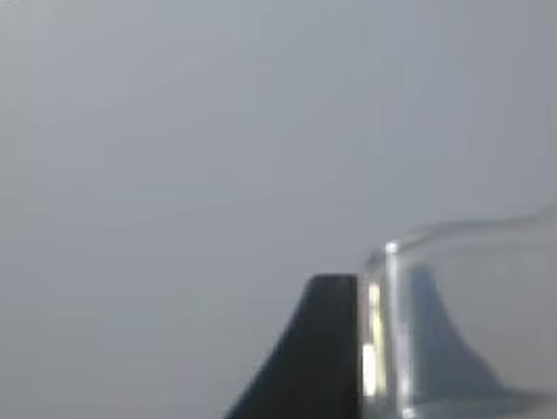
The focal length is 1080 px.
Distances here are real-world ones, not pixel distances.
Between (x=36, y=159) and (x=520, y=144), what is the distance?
19.8cm

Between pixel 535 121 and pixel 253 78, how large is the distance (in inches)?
4.56

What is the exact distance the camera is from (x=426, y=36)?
0.430m

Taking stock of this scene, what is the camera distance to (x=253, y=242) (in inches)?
17.10

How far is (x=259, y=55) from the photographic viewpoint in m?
0.443

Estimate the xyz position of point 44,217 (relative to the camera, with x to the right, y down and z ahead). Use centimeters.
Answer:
(-9.4, 0.3, 45.3)

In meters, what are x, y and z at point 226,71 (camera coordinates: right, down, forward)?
(-0.022, -0.057, 0.444)

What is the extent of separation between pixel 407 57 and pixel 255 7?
0.067 metres

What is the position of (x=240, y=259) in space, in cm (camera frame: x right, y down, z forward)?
(-1.5, 1.9, 43.5)

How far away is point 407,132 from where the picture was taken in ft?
1.401

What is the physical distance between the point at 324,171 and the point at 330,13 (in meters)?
0.066

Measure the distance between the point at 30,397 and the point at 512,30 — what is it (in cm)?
24.0

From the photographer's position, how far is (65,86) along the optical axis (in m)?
0.458

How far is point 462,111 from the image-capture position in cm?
42.4

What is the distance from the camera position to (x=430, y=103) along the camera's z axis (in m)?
0.427

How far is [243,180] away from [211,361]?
2.81 inches

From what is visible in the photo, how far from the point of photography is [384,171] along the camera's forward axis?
42.7 centimetres

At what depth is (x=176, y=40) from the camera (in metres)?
0.451
